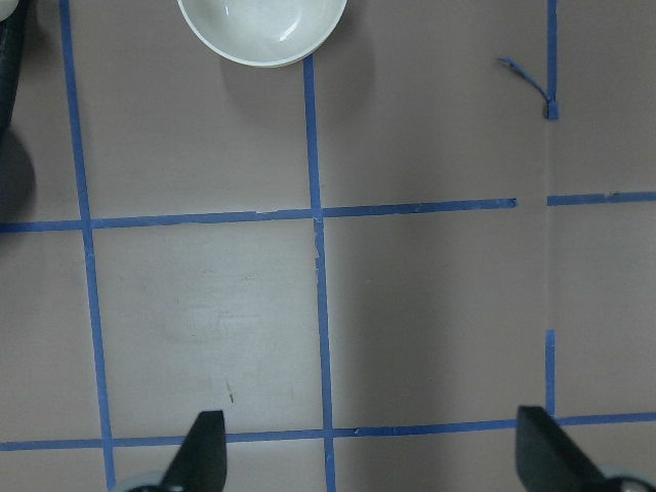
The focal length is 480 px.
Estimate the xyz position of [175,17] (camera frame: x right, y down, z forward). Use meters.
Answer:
(-0.152, -0.226, 0.467)

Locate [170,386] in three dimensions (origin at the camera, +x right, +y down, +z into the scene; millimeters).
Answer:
(-171, 149, 509)

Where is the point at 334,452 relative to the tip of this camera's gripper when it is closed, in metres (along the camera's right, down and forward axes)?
(-0.008, 0.165, 0.357)

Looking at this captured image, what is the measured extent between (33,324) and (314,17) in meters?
0.424

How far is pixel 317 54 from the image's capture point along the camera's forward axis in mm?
471

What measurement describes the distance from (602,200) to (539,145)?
3.42 inches

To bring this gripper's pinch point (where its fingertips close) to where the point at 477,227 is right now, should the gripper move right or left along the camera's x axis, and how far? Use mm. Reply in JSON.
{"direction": "right", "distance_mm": 138}

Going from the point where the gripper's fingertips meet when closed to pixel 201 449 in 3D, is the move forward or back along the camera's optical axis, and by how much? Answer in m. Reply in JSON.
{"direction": "back", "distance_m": 0.038}

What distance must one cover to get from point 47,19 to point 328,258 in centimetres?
36.6

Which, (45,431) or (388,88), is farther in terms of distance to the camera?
(45,431)

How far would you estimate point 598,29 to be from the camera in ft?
1.535

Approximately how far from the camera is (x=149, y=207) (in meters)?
0.488

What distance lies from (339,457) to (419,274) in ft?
0.717

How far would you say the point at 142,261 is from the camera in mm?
494

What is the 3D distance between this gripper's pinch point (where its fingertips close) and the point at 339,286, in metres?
0.337

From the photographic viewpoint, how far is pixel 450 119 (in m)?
0.478

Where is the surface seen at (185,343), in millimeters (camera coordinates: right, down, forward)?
(-154, 102, 504)

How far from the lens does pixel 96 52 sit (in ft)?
1.546

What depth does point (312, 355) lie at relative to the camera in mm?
505

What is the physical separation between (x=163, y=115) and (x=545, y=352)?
1.529 feet

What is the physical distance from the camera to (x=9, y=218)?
48.9 cm

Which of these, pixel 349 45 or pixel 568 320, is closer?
pixel 349 45

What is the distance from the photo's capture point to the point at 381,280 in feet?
1.628

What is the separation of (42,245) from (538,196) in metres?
0.513

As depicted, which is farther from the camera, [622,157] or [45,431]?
[45,431]
